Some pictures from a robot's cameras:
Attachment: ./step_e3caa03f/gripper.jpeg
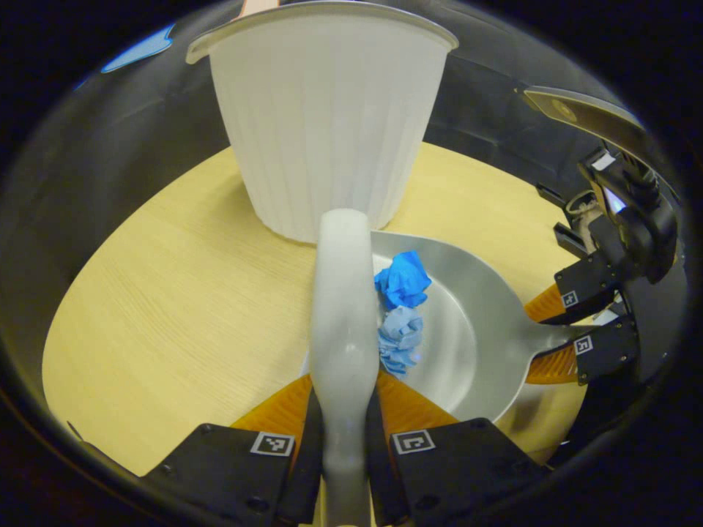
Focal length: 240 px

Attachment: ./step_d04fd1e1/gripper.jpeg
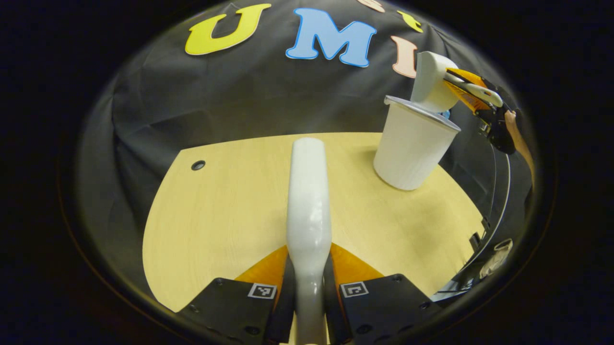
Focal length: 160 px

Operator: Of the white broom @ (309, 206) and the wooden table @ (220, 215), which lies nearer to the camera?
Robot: white broom
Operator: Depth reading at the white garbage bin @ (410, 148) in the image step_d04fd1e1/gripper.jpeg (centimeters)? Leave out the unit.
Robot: 32.1
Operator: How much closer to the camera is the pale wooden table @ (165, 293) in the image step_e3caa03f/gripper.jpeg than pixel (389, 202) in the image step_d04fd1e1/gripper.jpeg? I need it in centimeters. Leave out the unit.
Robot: 11.3
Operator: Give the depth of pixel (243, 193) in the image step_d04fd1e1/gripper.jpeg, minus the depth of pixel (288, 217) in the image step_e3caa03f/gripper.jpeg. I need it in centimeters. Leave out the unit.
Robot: 10.2
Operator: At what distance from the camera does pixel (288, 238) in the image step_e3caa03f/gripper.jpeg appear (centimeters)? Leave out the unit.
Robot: 33.2
